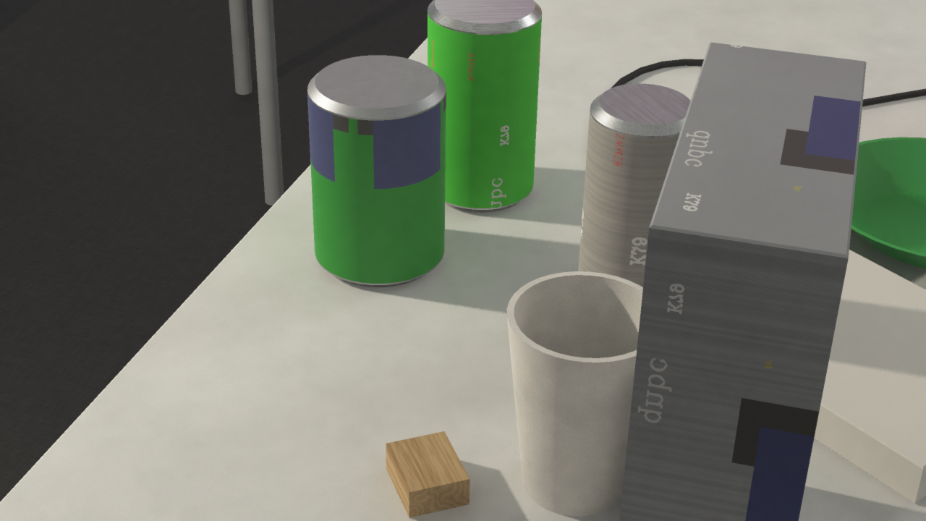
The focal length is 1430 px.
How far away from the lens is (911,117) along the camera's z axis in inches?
38.68

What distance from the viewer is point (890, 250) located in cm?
80.6

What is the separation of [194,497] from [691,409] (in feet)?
0.880

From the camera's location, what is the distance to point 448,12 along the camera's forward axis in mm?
811

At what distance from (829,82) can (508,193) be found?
346mm

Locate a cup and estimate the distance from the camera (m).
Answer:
(574, 391), 0.591 m

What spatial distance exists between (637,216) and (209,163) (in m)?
1.580

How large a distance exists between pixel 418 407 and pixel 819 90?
27.1 cm

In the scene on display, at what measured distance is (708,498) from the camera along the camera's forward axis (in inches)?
19.24

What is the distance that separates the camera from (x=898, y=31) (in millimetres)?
1109

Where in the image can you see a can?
[377,169]

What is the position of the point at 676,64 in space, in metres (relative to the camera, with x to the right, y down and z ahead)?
(0.156, -0.143, 1.043)

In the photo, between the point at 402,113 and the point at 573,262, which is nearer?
the point at 402,113

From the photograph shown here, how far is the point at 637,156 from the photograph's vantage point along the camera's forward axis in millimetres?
675

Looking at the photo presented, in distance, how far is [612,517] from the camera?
0.638 m

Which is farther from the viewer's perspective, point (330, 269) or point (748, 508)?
point (330, 269)

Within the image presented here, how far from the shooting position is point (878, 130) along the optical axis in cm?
96.5

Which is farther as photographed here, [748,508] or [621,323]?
[621,323]

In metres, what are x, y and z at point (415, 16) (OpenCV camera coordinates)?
(-0.089, -0.461, 2.698)
